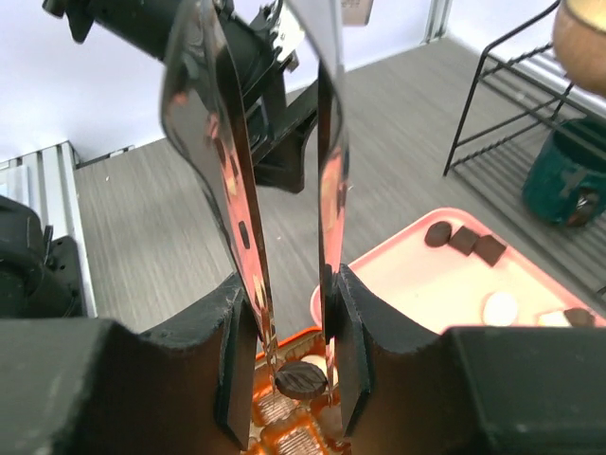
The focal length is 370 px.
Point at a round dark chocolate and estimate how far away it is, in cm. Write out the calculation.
Position in the image: (438, 234)
Endpoints: (426, 234), (451, 234)
Size in the image = 451 − 426 = 25 px
Physical size ≈ 2.7 cm
Distance from the camera = focal length × physical size / size in the image = 370 × 2.7 / 25 = 40.0 cm
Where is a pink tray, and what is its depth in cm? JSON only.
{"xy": [440, 286], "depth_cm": 38.8}
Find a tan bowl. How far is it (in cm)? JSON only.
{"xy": [579, 27], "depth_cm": 30.0}
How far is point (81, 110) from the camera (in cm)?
57.7
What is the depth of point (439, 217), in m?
0.44
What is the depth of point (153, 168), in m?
0.54
